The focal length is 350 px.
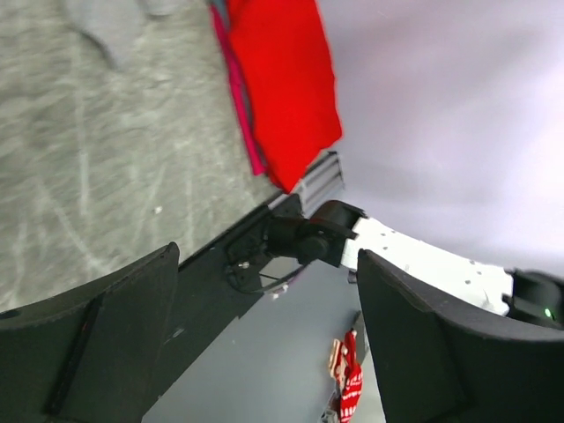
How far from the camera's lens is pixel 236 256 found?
19.25 inches

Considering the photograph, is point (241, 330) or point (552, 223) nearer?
point (241, 330)

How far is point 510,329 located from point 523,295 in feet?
1.35

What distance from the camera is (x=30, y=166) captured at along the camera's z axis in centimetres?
28.6

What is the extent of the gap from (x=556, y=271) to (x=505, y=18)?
1.529 feet

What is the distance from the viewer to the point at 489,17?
1.690ft

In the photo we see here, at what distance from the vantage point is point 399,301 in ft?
0.32

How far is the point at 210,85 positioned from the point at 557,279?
48.4cm

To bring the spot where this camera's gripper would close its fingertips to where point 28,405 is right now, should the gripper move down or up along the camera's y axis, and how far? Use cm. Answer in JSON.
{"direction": "down", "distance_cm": 1.9}

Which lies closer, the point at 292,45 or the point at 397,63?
the point at 292,45

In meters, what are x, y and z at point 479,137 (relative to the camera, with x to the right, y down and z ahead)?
(0.349, -0.133, 0.600)

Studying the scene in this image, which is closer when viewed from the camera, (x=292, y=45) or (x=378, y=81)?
(x=292, y=45)

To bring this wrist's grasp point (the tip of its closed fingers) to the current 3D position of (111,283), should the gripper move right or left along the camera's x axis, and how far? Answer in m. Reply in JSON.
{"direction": "left", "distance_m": 0.044}

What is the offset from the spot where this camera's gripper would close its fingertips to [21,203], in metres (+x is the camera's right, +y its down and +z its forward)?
(-0.208, -0.026, 0.133)

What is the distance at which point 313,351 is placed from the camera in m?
0.69

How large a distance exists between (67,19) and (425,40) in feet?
1.71

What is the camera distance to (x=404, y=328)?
92 mm

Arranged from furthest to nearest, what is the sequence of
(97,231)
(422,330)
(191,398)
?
(191,398) > (97,231) > (422,330)

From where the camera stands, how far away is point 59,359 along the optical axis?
7.1 cm

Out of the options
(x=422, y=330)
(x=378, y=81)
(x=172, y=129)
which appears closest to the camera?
(x=422, y=330)

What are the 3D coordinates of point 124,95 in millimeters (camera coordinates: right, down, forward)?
(-161, -122, 352)

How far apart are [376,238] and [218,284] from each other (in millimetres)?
218

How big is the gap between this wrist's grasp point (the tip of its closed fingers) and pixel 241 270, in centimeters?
35.8

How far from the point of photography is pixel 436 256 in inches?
16.70

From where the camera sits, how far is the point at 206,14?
437 mm

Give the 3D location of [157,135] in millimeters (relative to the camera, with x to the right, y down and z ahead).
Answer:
(-138, -88, 385)

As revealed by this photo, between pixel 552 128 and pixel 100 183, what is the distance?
65.0 cm
